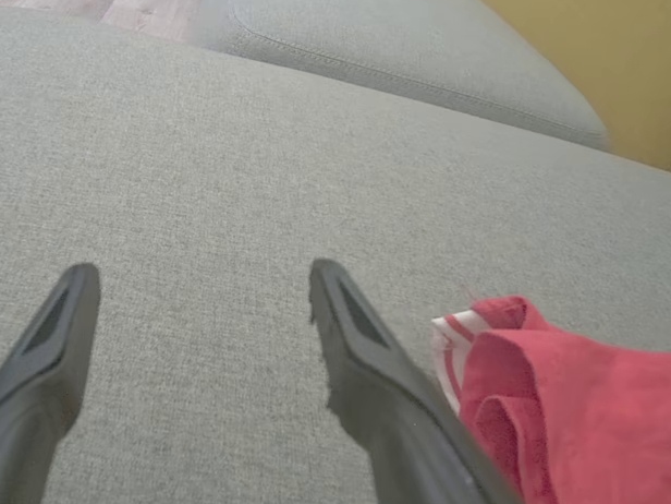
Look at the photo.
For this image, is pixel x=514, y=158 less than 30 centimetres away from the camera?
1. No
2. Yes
1.
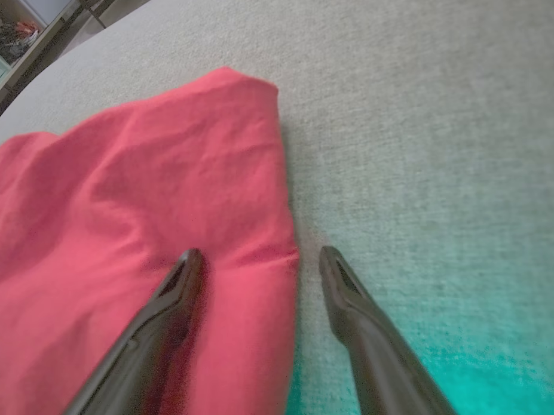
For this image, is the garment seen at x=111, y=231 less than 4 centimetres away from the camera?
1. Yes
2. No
2.
